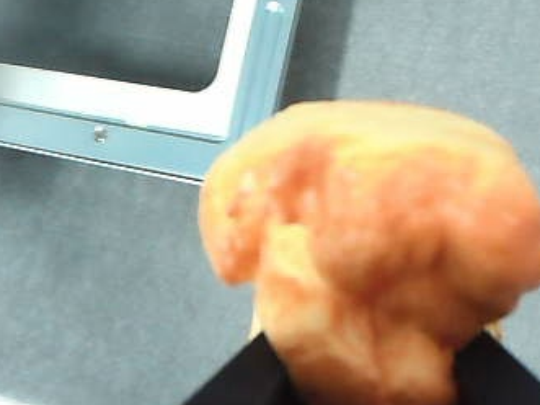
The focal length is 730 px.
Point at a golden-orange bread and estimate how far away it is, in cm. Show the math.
Pixel: (385, 224)
Opposite edges: (270, 343), (524, 173)
Span in the image = sqrt((524 - 270)**2 + (343 - 173)**2) = 306 px
Physical span ~ 3.9 cm
Distance from the camera = focal length * physical span / span in the image = 730 * 3.9 / 306 = 9.3 cm
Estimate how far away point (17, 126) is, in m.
0.362
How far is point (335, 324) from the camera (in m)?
0.088
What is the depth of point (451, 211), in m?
0.089
